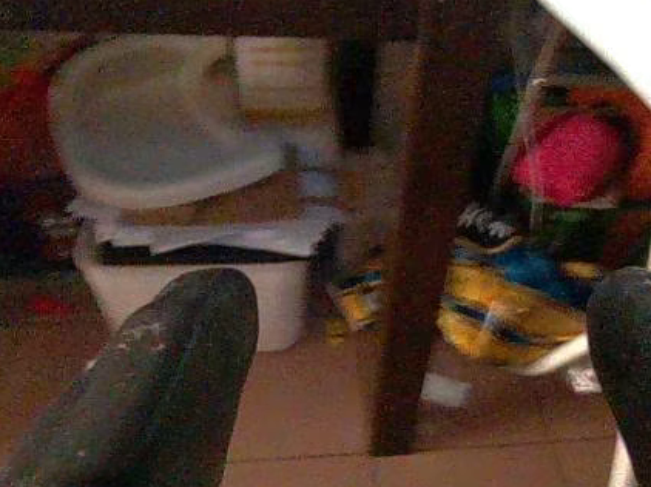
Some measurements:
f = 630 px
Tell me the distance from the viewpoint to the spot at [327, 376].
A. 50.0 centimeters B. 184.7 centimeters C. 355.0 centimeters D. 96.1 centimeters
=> D
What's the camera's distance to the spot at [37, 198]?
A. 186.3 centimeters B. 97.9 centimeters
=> B
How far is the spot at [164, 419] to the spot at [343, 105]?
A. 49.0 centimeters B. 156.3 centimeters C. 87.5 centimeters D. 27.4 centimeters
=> C
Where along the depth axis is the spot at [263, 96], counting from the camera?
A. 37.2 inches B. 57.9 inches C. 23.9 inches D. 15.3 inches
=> A
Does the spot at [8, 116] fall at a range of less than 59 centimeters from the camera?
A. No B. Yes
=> A
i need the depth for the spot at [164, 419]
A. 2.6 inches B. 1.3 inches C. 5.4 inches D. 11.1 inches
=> A
